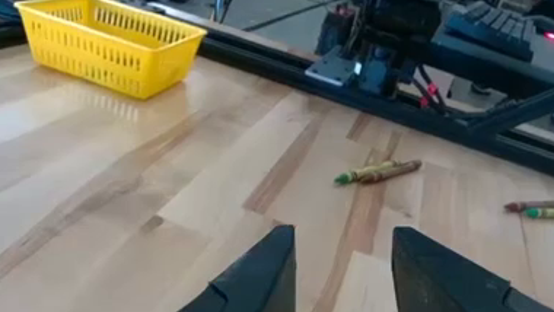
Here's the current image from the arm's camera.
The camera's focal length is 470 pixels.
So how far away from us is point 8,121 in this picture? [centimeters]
37.9 centimeters
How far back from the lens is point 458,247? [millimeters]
361 millimeters
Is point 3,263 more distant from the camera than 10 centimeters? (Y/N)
Y
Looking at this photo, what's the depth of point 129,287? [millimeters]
258 millimeters
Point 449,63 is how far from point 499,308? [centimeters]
80.7 centimeters
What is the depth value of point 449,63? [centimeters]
80.4 centimeters
